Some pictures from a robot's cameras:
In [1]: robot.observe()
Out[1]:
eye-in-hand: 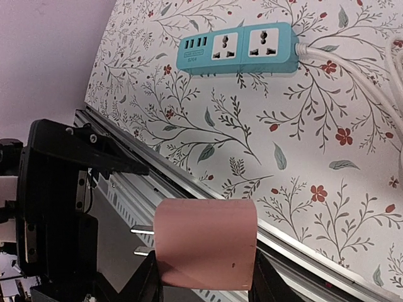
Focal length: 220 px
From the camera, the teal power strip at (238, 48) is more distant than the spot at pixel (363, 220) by 6 cm.
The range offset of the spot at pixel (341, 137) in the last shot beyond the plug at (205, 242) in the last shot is 10 cm.
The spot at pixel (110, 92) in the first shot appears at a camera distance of 46 cm.
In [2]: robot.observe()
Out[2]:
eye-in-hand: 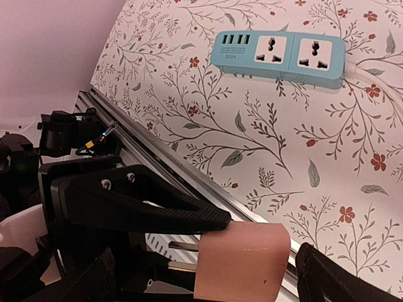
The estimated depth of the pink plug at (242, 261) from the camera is 9 cm.
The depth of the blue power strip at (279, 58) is 20 cm.
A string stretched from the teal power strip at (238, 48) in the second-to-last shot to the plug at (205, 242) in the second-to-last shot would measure 21 cm.
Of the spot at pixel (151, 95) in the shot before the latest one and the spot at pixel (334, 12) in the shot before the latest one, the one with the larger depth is the spot at pixel (151, 95) in the shot before the latest one.
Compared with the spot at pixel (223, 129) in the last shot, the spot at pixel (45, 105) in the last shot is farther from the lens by 22 cm.
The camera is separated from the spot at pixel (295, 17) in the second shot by 22 cm.
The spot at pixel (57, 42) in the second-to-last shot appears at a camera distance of 46 cm.
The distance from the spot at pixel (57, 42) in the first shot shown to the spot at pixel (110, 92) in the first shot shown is 26 cm.
